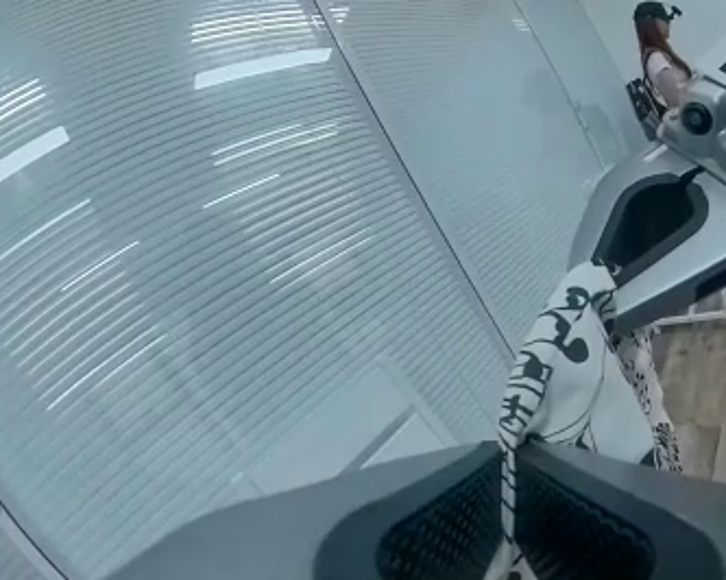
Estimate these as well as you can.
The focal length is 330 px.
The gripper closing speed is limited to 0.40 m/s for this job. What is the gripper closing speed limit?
The gripper closing speed limit is 0.40 m/s.
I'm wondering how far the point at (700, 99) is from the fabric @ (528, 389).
0.160 m.
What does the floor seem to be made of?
Wood or wood-look planks
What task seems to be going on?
A gripper seems to be handling a patterned piece of fabric.
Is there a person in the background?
Yes, at the upper right
